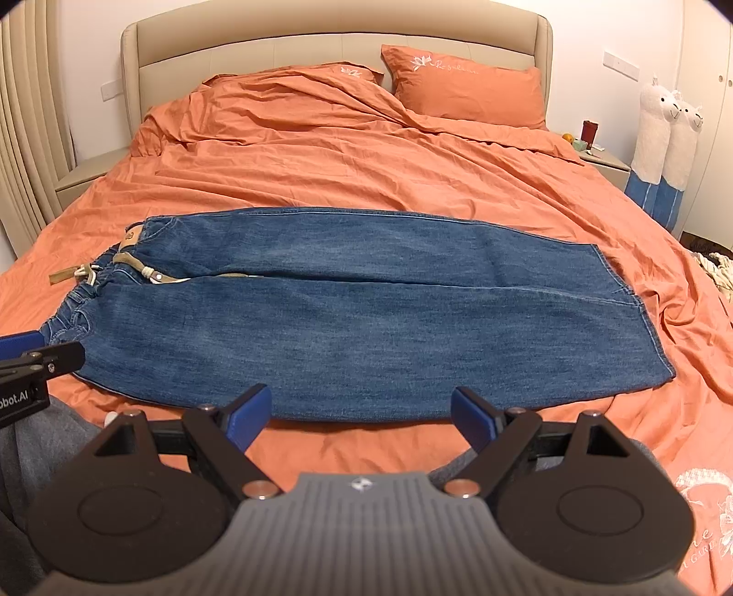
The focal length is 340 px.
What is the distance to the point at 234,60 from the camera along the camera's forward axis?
1.02 meters

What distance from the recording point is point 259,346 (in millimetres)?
378

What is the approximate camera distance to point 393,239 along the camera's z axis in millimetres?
534

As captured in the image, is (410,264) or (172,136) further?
(172,136)

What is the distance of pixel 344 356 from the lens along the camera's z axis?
1.210 feet

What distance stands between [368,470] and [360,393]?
0.08 meters

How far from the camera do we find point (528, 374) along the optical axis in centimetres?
34.4

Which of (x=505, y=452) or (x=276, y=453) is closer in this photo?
(x=505, y=452)

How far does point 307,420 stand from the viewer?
1.016ft

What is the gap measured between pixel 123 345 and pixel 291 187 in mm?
452

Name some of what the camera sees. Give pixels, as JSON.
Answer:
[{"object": "person", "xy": [37, 449]}]

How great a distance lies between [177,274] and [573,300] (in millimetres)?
579

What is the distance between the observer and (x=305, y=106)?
0.92 meters

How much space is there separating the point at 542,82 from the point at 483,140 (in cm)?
64.8

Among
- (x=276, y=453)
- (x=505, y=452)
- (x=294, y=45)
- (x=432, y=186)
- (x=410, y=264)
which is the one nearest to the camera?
(x=505, y=452)

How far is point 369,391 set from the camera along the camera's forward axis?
13.35 inches

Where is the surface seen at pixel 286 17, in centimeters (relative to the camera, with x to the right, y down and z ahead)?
(-31.1, -111.6, 94.1)

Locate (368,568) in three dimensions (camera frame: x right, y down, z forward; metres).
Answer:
(0.000, 0.037, 0.038)
